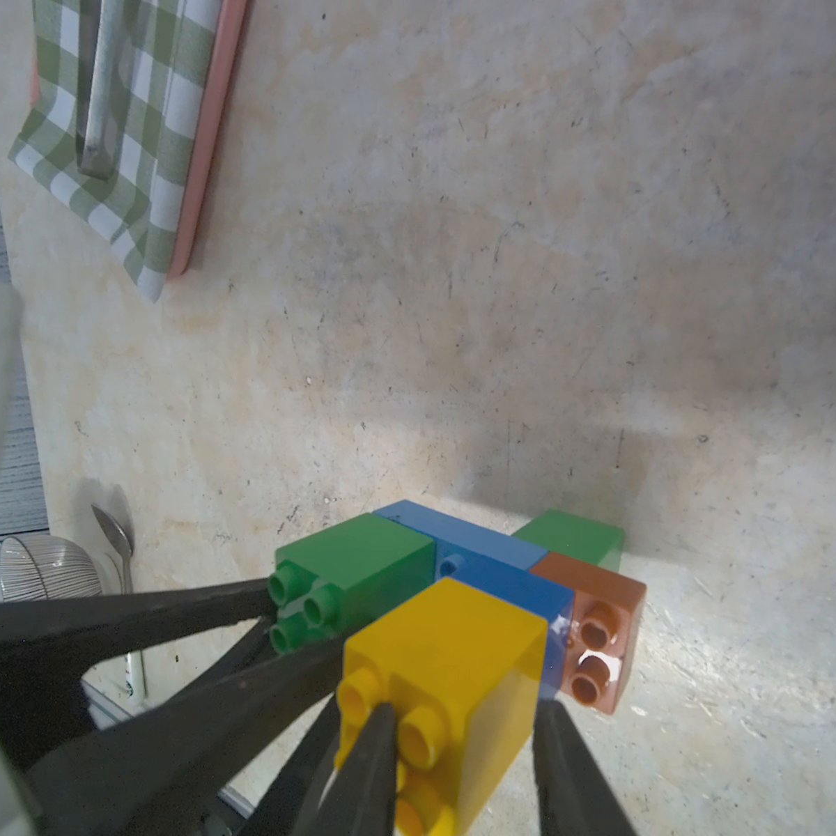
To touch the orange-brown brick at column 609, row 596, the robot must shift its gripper 0.034 m to the right, 0.001 m up and 0.030 m forward.
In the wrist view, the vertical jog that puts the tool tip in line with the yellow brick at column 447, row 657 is 0.012 m up.
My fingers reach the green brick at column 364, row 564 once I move 0.030 m to the left, 0.005 m up and 0.036 m forward.
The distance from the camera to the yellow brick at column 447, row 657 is 0.092 m.
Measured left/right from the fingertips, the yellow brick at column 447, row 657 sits 0.006 m to the left.
